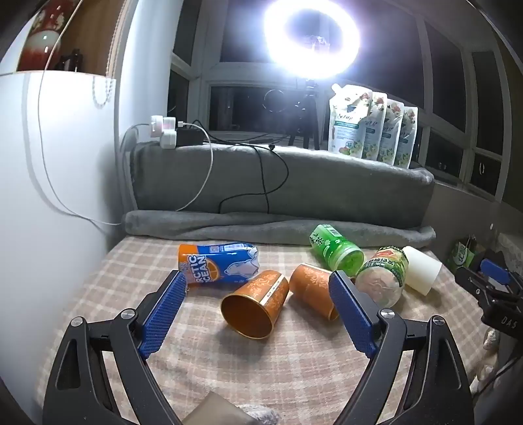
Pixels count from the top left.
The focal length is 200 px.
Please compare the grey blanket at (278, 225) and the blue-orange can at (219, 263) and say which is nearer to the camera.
the blue-orange can
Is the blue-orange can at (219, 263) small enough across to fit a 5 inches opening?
Yes
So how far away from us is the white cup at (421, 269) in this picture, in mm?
Somewhere near 273 millimetres.
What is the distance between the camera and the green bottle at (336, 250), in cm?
That's 33.6 centimetres.
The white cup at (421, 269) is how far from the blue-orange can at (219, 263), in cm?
roughly 36.5 centimetres
